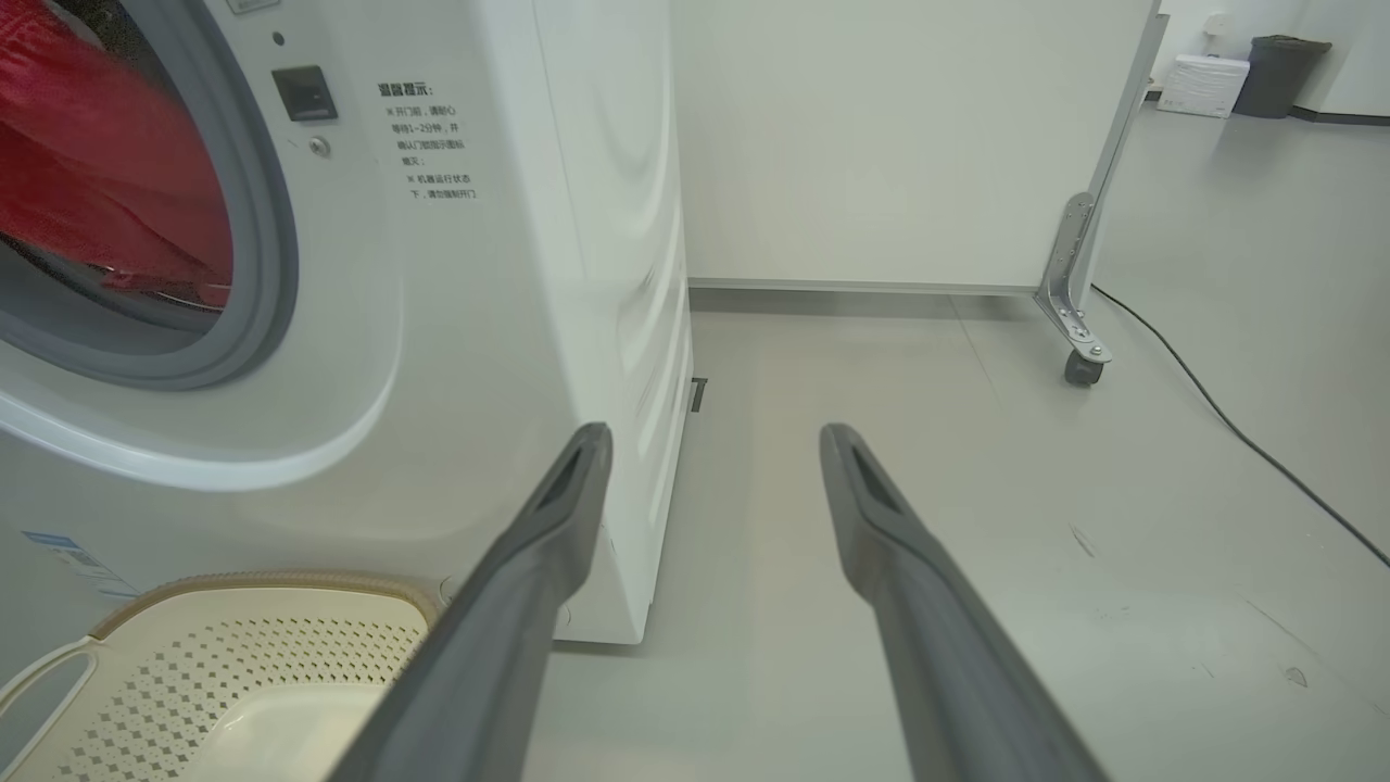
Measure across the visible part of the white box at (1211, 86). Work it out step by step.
Real size ~ 26.0 cm
Opposite edges: (1167, 80), (1240, 90)
Size in the image = sqrt((1240 - 1167)**2 + (90 - 80)**2) = 74 px
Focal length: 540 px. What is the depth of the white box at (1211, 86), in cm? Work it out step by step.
Depth = focal length * real size / size in the image = 540 * 26.0 / 74 = 189.7 cm
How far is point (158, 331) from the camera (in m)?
0.336
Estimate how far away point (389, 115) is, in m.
0.200
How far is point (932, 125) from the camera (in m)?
0.698
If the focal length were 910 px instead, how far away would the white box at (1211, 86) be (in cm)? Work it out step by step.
Depth = focal length * real size / size in the image = 910 * 26.0 / 74 = 319.7 cm
